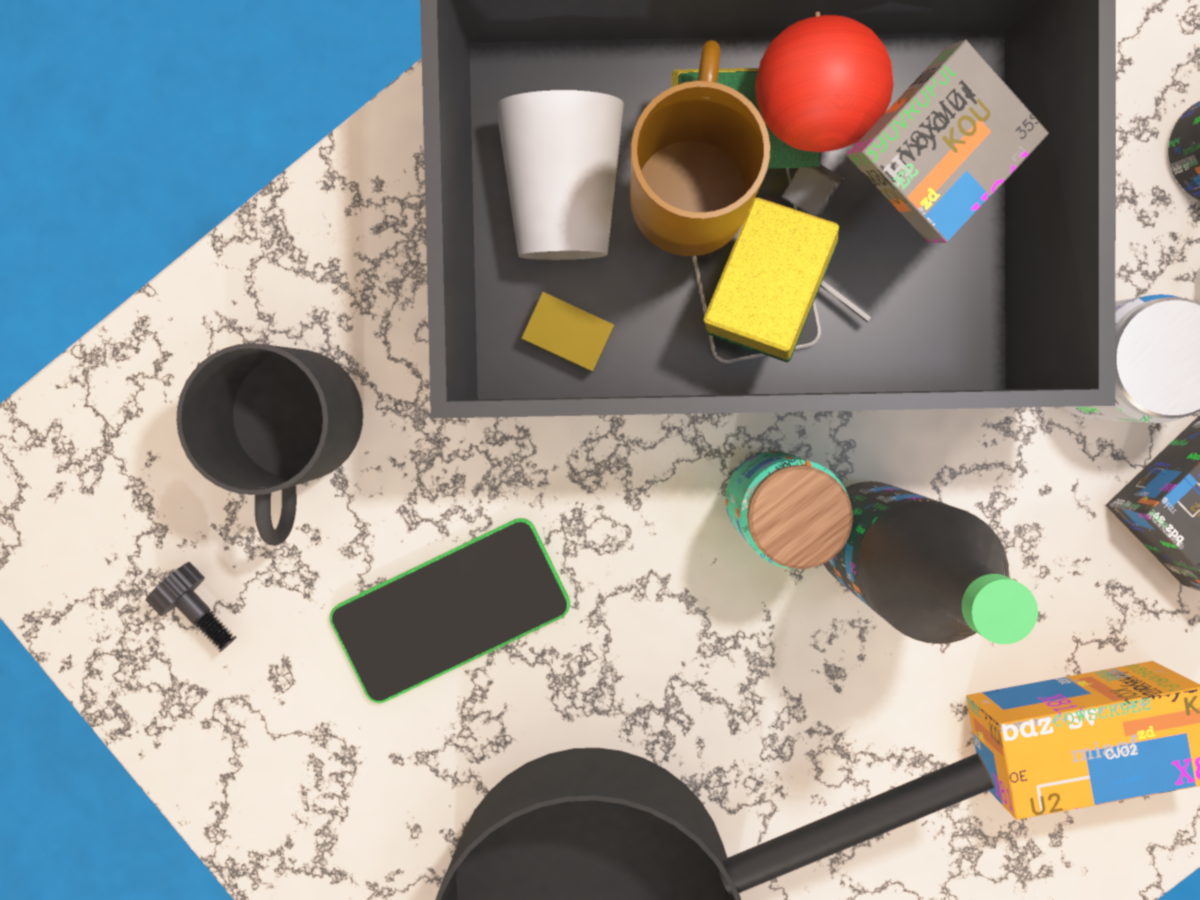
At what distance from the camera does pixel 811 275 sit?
0.77 m

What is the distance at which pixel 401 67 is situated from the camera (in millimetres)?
1549

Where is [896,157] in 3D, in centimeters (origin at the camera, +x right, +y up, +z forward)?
(16.6, 16.3, 71.1)

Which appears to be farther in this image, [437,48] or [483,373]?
[483,373]

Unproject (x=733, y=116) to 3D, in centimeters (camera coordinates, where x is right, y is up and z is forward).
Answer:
(7.4, 18.5, 70.6)

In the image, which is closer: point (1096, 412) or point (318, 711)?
point (1096, 412)

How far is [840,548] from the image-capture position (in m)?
0.75

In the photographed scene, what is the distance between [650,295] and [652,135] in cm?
15.8

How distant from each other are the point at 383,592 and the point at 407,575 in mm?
20

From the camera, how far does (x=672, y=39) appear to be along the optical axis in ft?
2.83

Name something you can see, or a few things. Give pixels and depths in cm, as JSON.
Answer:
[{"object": "mug", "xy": [697, 163], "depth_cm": 77.9}, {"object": "block", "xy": [568, 331], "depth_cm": 84.8}]

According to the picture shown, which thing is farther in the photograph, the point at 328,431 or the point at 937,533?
the point at 328,431

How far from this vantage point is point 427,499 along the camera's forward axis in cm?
88.1

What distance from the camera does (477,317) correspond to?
34.34 inches

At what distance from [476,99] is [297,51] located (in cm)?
78.1

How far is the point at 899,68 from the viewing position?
86.2 cm

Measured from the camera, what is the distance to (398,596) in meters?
0.88

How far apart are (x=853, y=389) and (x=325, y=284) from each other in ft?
1.21
